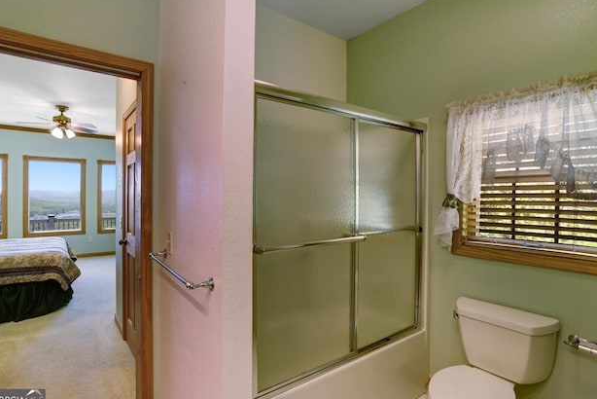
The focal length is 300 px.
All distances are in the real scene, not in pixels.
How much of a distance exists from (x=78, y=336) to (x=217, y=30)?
124 inches

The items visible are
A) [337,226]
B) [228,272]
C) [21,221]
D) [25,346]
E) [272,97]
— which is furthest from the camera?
[21,221]

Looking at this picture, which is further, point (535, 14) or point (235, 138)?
point (535, 14)

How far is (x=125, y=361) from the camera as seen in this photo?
241cm

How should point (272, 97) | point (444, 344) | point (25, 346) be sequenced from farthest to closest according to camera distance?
point (25, 346) > point (444, 344) > point (272, 97)

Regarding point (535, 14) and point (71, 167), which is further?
point (71, 167)

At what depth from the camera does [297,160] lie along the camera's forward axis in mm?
1566

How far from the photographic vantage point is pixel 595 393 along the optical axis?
1481 millimetres

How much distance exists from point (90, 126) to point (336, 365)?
5170 mm

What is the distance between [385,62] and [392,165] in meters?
0.89

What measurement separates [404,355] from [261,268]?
1.27 m

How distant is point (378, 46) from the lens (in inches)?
94.6

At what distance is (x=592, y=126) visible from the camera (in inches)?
57.6

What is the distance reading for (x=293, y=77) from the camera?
2.35 meters

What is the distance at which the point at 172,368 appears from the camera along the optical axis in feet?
5.17

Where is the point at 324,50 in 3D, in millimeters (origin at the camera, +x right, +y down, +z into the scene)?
(213, -1238, 2526)

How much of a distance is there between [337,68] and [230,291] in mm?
2223

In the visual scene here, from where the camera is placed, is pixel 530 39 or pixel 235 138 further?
pixel 530 39

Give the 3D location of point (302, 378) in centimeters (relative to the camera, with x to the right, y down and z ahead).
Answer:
(2, 92, 155)

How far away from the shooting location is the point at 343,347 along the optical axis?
176cm

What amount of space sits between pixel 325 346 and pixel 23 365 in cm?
241

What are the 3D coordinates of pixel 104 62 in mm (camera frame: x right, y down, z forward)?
(-1004, -706, 1557)

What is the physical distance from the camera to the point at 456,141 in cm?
191
